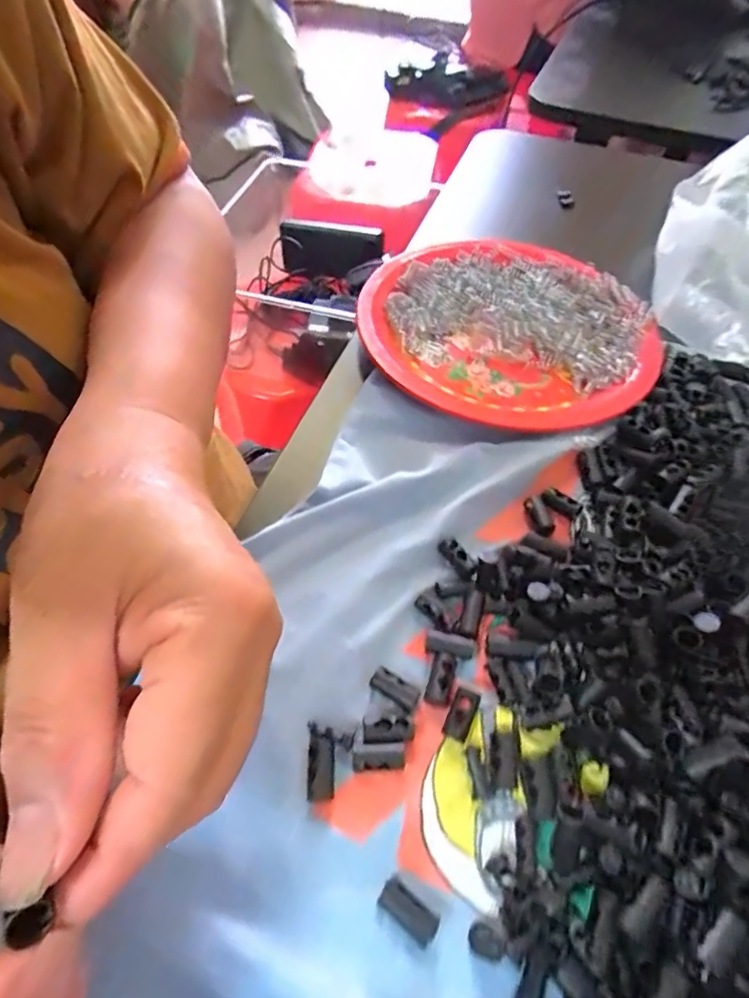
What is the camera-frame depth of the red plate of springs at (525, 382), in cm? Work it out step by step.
Edges: (358, 297), (659, 372)
True span across the view ≈ 17.8 cm
Apparent span = √((659 - 358)² + (372 - 297)²) = 310 px
Focal length ≈ 510 px
Distance = focal length · true span / apparent span = 510 · 17.8 / 310 = 29.3 cm
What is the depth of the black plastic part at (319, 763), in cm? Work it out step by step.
Edges: (315, 723), (312, 803)
True span across the view ≈ 2.8 cm
Apparent span = √((315 - 312)² + (803 - 723)²) = 80 px
Distance = focal length · true span / apparent span = 510 · 2.8 / 80 = 17.9 cm
